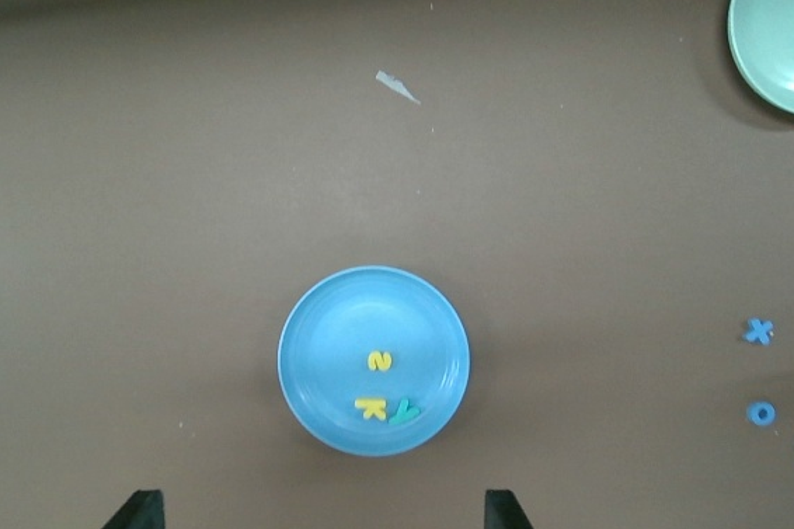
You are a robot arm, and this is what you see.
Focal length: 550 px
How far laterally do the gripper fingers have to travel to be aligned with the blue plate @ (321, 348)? Left by 1.2 in.
